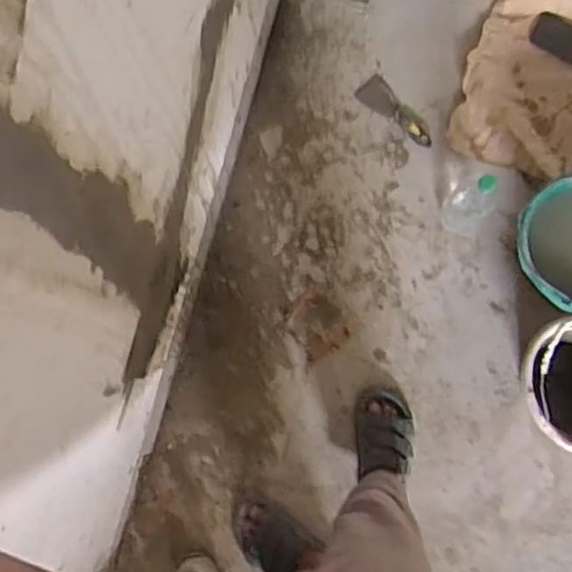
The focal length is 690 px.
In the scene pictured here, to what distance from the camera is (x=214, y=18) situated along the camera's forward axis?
1.068m

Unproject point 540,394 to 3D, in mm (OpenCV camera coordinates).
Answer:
(472, 200, 1250)

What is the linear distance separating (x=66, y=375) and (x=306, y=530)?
70.1cm

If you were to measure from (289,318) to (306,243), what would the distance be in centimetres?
16.4

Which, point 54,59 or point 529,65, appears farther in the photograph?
point 529,65

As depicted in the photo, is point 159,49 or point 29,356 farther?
point 159,49

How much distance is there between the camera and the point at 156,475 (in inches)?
55.85

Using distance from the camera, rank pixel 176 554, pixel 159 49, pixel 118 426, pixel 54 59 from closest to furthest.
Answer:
pixel 54 59
pixel 159 49
pixel 118 426
pixel 176 554

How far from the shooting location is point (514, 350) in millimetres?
1424

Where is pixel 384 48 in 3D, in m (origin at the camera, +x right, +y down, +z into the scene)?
(0.229, -0.549, 1.567)

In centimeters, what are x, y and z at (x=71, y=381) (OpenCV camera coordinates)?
(-26.5, 11.7, 86.7)

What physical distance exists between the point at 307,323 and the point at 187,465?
0.379 metres

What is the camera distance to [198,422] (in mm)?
1431

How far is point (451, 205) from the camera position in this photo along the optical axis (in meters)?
1.419

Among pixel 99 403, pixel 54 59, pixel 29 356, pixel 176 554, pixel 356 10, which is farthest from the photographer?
pixel 356 10

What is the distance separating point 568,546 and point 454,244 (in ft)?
2.130

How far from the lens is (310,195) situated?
4.880 feet

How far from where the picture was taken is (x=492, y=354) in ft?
4.659

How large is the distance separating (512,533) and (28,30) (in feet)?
4.135

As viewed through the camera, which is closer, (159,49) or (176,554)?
(159,49)

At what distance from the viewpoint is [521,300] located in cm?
143.7

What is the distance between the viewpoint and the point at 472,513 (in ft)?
4.531

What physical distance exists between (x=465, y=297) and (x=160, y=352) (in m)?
0.637
